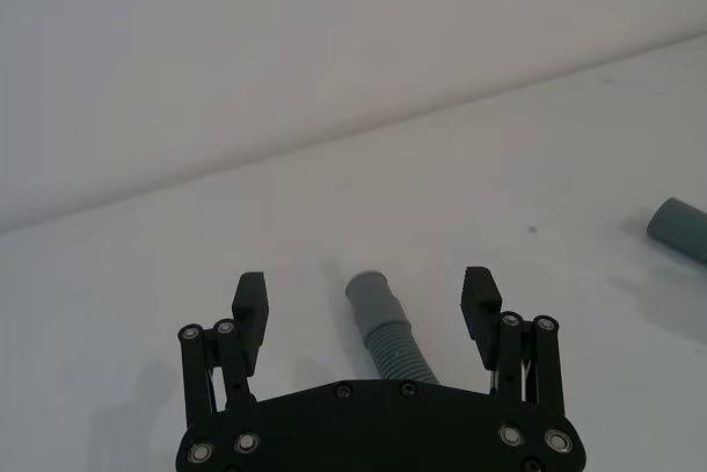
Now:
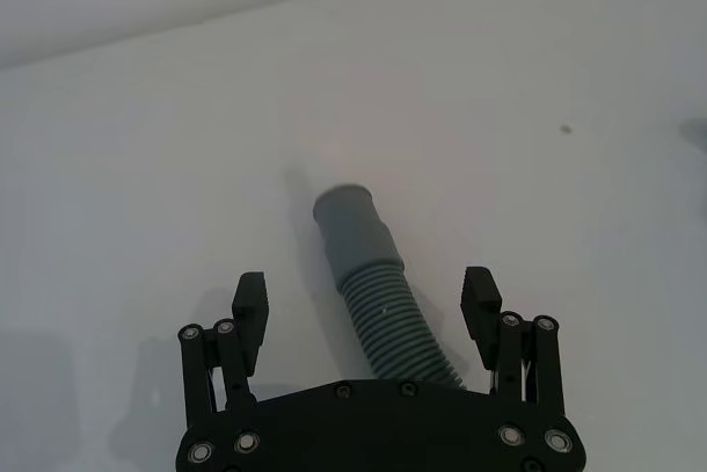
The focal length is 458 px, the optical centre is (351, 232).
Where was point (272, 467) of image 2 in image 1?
on the gripper
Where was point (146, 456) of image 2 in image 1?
out of view
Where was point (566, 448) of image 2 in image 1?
on the gripper
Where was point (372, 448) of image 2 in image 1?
on the gripper
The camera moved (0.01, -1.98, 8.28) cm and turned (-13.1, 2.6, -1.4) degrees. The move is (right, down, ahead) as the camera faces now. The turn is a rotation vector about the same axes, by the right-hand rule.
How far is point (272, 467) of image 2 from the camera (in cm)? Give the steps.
Match in image 1: it moves with the camera, so can't triangulate
Depth ≈ 9.8 cm
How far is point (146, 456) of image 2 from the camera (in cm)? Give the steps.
Match in image 1: out of view, so can't triangulate
Depth ≈ 17.1 cm
